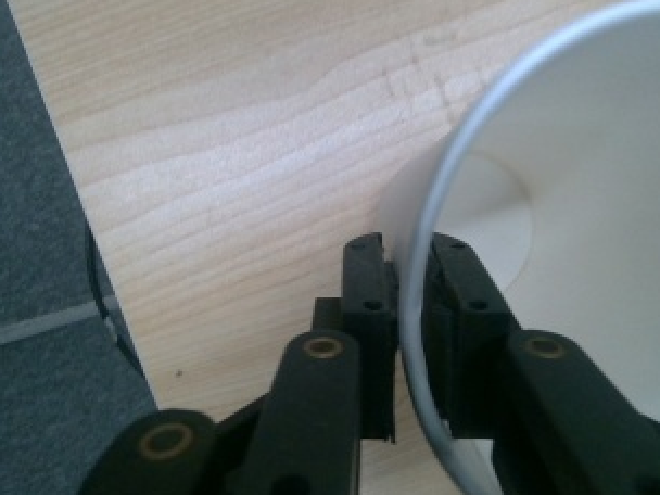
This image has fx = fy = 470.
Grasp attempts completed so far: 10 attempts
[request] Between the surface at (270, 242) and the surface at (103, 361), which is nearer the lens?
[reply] surface at (270, 242)
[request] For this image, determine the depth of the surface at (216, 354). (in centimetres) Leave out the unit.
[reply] 19.2
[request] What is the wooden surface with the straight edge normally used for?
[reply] It is normally used as a tabletop for placing and working on objects.
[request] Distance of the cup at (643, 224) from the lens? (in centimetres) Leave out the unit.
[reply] 14.8
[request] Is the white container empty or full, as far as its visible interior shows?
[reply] The visible interior of the container appears empty.
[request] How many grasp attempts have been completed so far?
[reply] 10 attempts
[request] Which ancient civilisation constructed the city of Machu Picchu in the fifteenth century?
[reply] The Inca civilisation
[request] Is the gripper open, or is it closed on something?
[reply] Closed on something
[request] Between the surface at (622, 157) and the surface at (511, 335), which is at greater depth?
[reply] surface at (622, 157)
